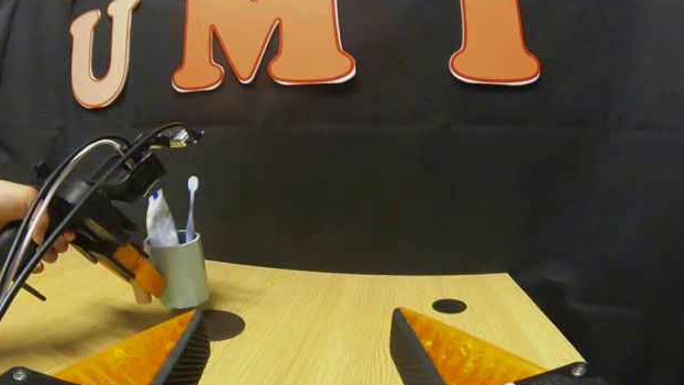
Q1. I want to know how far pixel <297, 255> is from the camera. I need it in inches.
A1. 25.9 in

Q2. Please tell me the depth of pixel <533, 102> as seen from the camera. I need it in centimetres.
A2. 50.1 cm

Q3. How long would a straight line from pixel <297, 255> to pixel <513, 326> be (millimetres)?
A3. 410 mm

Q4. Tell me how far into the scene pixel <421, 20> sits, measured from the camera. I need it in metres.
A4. 0.493 m

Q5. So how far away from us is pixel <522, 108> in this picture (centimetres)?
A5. 50.7 cm

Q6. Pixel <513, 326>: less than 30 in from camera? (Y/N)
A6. Y

